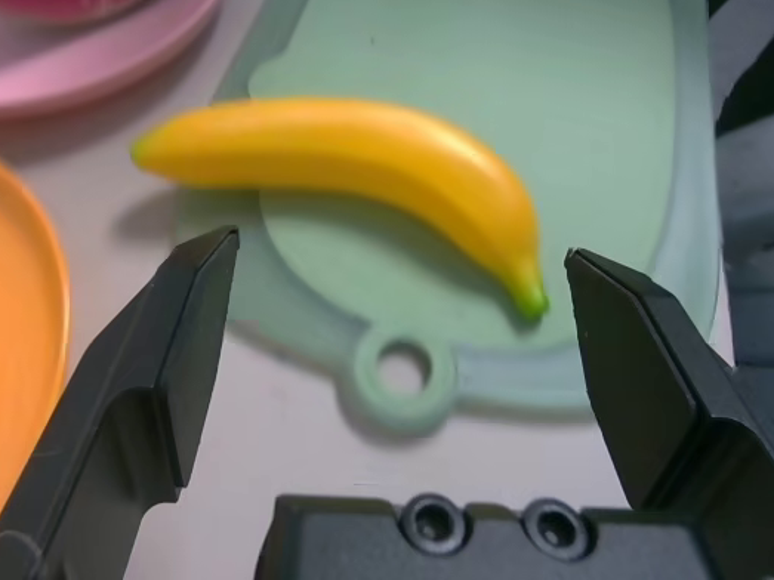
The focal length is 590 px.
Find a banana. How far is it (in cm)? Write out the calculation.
Pixel: (355, 159)
Endpoints: (201, 109), (538, 241)
Size in the image = √((538 - 201)² + (241 - 109)²) = 362 px
Actual size ≈ 13.1 cm
Distance = focal length × actual size / size in the image = 590 × 13.1 / 362 = 21.4 cm
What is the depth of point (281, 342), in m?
0.205
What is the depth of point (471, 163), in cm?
20.7
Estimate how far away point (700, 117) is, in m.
0.260
